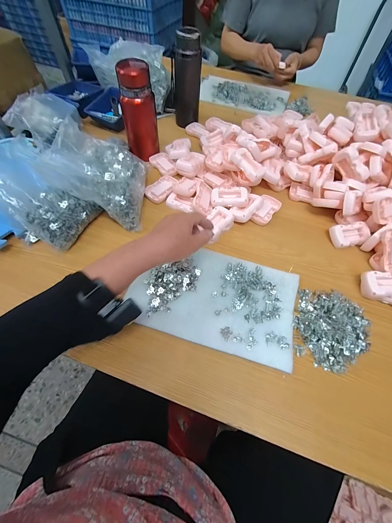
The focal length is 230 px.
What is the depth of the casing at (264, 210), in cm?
55.0
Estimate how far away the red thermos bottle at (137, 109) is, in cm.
57.2
